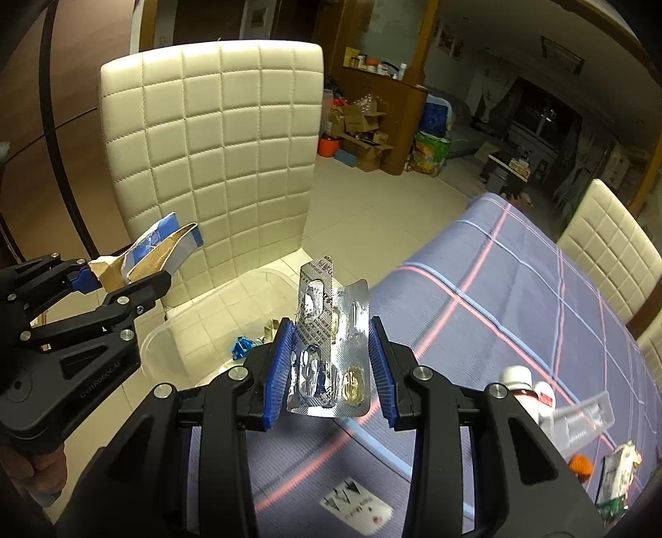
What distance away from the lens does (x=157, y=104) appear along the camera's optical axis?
0.236 meters

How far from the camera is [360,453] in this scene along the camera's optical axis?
126 millimetres

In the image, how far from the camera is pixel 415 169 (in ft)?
7.653

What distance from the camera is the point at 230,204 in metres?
0.433

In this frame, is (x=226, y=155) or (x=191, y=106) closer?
(x=191, y=106)

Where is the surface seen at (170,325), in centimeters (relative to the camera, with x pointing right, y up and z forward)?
(-22.2, -8.4, 29.8)

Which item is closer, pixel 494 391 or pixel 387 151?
pixel 494 391

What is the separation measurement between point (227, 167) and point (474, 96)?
5.963 meters

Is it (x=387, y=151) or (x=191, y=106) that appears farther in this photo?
(x=387, y=151)

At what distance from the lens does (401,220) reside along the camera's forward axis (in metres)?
1.698

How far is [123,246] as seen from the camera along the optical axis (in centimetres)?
107.0

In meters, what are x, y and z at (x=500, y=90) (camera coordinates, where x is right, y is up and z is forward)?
(3.578, 3.680, 3.520)

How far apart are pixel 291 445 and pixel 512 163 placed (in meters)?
3.385

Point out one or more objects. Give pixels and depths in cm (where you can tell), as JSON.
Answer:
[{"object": "wrapper", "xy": [621, 467]}, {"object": "purple checked tablecloth", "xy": [516, 289], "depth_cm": 25.9}, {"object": "pill bottle", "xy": [516, 380], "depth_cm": 13.7}, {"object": "bin", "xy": [198, 326], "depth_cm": 34.5}, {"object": "box", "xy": [157, 252], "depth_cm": 13.7}, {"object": "clear plastic tray", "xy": [579, 418]}]

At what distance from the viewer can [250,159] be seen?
40.1 centimetres

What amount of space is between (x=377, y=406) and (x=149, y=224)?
15.62 inches

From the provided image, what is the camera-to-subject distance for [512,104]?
3536mm
